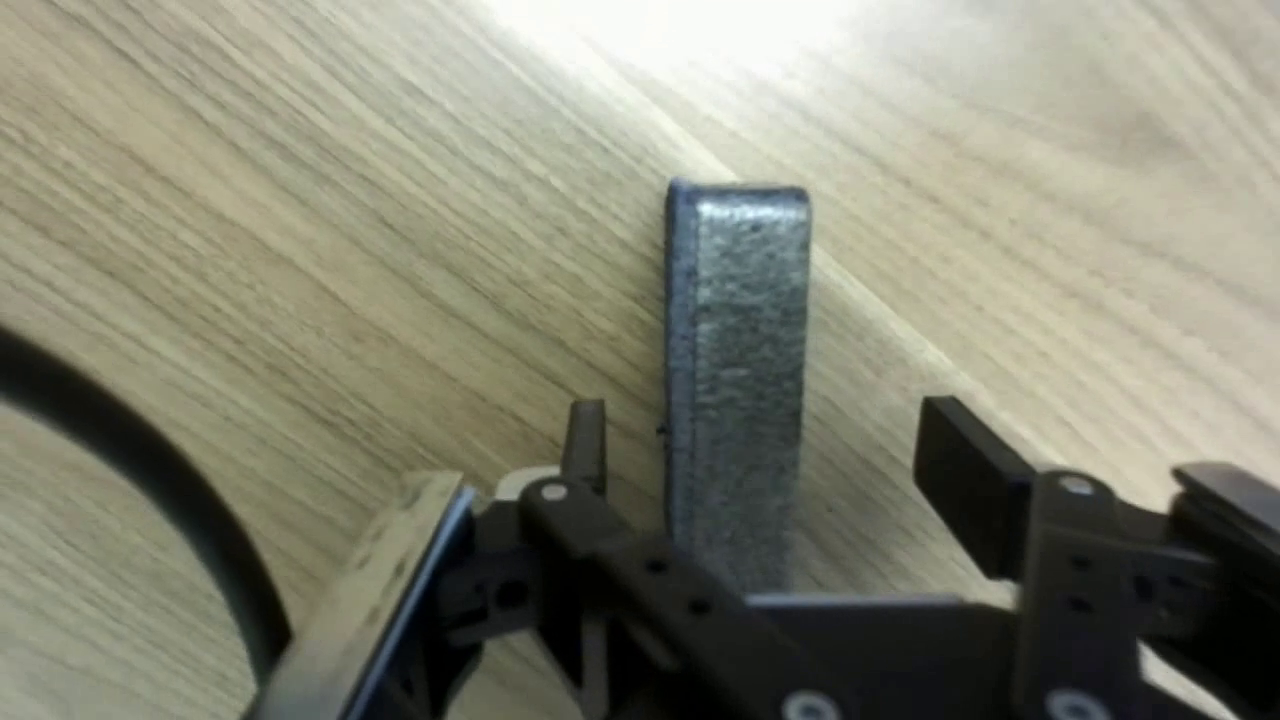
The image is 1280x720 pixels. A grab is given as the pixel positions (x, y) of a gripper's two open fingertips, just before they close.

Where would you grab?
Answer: [[627, 363], [830, 365]]

